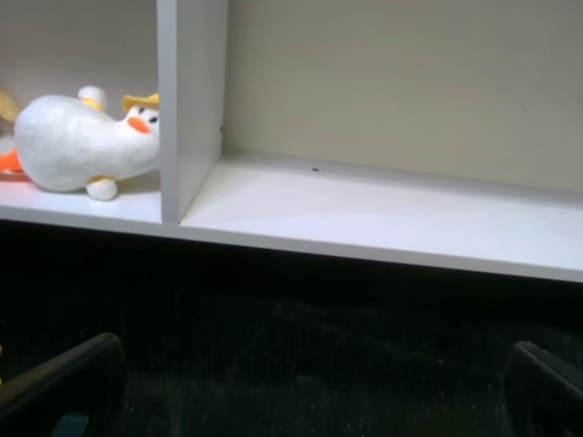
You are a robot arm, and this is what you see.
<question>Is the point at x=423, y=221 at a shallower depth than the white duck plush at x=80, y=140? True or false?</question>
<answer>False.</answer>
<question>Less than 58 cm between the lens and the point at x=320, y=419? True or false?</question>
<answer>True.</answer>
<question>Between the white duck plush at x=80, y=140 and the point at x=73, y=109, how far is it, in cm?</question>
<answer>Around 2.6 cm.</answer>
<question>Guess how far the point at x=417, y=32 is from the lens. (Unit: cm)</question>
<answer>Around 40.9 cm.</answer>
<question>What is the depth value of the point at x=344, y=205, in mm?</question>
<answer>Around 365 mm.</answer>
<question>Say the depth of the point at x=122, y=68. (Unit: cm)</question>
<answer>Around 42.3 cm.</answer>
